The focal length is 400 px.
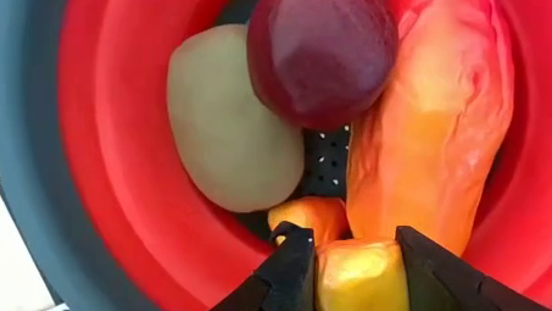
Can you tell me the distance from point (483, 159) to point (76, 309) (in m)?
0.13

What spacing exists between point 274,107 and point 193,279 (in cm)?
6.8

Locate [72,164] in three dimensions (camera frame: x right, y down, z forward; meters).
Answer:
(-0.064, 0.003, 0.132)

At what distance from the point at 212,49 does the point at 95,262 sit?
79 mm

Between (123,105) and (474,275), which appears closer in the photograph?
(474,275)

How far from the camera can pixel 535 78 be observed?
0.14m

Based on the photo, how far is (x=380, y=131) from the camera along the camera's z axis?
12.7cm

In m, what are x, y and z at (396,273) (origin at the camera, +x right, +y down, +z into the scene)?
(0.028, 0.027, 0.087)

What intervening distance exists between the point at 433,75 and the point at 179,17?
3.75 inches

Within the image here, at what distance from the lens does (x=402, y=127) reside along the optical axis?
12.3 centimetres

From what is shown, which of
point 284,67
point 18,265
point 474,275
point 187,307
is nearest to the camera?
point 474,275

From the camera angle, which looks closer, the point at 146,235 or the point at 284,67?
the point at 284,67

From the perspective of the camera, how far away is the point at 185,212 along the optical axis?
0.15 m

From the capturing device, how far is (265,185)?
0.482 ft

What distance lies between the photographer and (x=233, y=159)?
5.70 inches

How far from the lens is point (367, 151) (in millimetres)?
134

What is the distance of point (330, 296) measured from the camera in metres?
0.09
